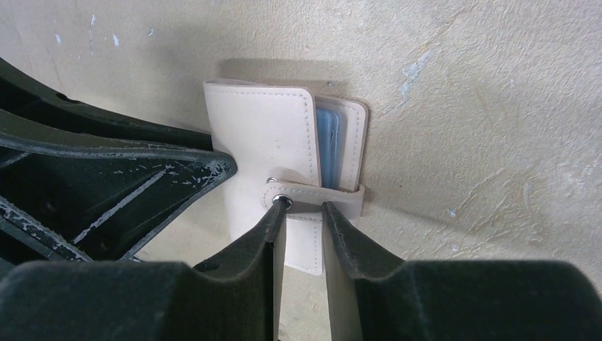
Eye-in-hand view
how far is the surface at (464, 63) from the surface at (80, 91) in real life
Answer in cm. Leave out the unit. 27.4
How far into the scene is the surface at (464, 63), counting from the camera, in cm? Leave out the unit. 11.0
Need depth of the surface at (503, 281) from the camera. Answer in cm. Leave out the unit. 3.3
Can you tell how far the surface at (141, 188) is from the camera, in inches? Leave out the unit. 5.7
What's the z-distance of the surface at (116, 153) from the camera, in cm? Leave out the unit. 13.0
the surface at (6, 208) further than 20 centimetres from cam nope
